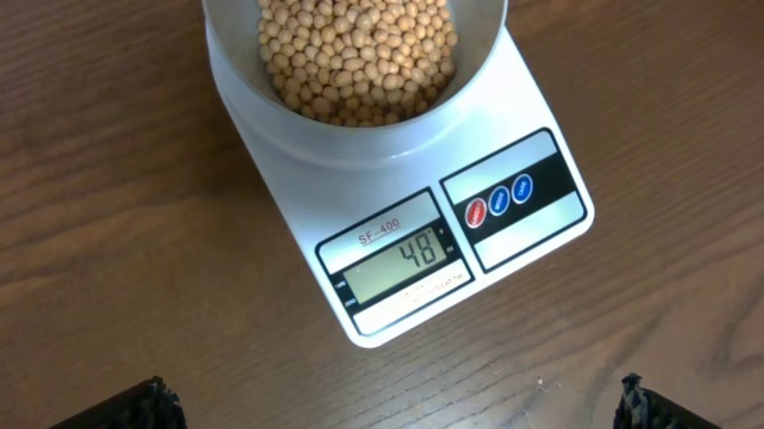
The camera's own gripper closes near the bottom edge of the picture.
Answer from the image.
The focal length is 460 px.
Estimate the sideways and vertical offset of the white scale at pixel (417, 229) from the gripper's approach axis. It's 9 millimetres to the right and 21 millimetres down.
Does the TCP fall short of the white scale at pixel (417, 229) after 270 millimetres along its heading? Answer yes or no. No.
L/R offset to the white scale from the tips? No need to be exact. Close to 9 millimetres to the right.
